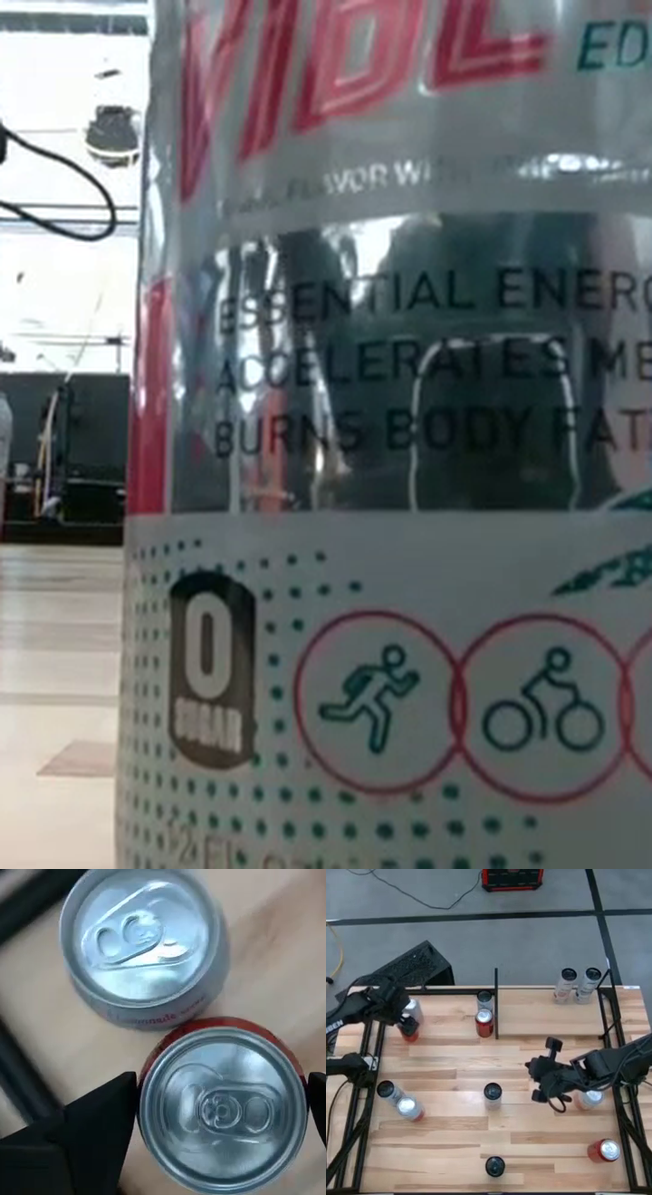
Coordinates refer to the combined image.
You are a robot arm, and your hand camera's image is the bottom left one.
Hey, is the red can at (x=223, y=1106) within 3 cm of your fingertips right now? Yes
